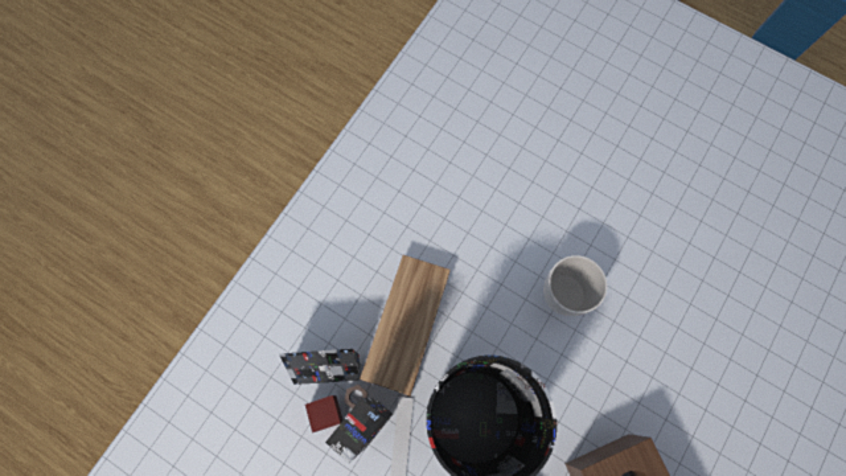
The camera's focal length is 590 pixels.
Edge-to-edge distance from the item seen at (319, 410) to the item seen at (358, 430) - 11 millimetres
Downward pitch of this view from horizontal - 74°
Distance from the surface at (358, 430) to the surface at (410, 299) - 220 millimetres
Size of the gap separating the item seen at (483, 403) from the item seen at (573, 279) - 99 millimetres
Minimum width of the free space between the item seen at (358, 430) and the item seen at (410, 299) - 16 millimetres
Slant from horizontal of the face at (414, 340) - 0°
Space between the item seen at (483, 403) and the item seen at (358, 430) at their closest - 38 millimetres
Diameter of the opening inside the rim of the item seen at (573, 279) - 65 millimetres
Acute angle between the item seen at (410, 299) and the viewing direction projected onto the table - 17°
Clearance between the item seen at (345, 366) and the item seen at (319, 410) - 16 millimetres
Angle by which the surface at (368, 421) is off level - 0°
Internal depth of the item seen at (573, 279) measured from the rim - 66 millimetres
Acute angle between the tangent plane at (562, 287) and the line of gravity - 90°
